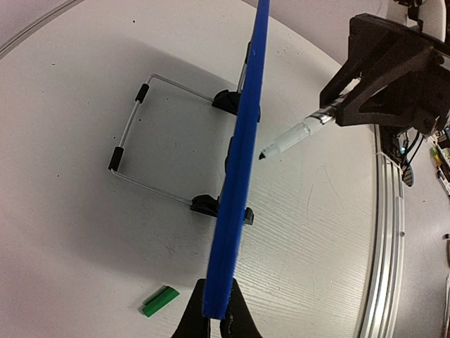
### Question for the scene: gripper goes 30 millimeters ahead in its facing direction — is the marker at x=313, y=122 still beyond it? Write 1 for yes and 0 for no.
1

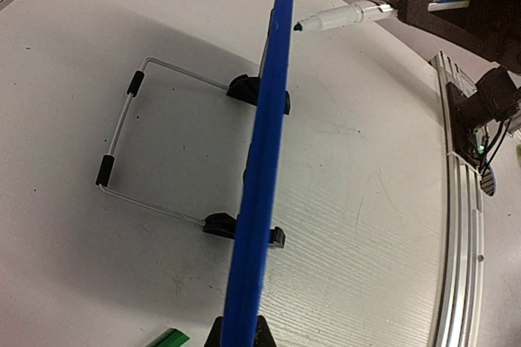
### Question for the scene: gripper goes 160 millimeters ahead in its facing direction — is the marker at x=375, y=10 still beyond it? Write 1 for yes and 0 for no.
0

